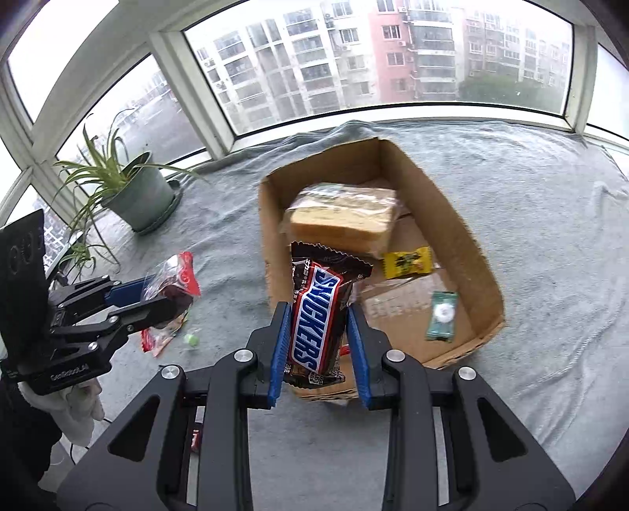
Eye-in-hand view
the depth at the small green candy at column 192, row 339, in cm? 25 cm
Pick the nearer of the yellow candy at column 407, row 261 and the green-wrapped candy at column 442, row 316. The green-wrapped candy
What's the depth to the potted plant at column 137, row 193, in cm? 35 cm
distance camera the wrapped sandwich at column 346, row 219
In cm, please. 22 cm
Is the surface at column 153, row 352 located more distant from the camera compared to the surface at column 268, row 268? Answer yes or no. Yes
